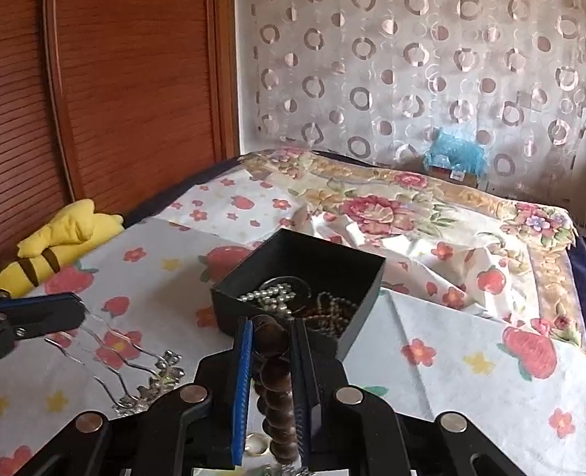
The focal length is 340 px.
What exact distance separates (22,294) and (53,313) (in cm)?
53.2

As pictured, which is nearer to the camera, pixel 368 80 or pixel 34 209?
pixel 34 209

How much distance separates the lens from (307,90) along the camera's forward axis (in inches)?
82.05

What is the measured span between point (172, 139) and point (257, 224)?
0.491 meters

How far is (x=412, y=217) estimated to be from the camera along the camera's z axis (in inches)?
44.64

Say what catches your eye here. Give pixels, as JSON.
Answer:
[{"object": "thin silver chain", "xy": [160, 382]}]

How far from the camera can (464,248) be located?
899mm

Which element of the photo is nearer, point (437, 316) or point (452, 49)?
point (437, 316)

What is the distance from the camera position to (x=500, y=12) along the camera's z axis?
1.319 metres

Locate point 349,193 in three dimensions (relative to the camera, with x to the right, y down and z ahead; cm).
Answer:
(21.5, -16.8, 127.8)

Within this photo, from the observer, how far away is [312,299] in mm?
363

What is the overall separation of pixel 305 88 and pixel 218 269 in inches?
77.24

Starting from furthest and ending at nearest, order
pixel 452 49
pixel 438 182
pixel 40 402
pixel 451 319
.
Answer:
pixel 452 49
pixel 438 182
pixel 451 319
pixel 40 402

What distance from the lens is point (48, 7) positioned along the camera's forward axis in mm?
550

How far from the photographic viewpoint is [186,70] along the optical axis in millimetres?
1126

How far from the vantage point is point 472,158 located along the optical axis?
176.2cm

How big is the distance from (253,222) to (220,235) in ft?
0.444

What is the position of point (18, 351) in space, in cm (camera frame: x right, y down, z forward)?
(-30.7, 12.8, 27.2)
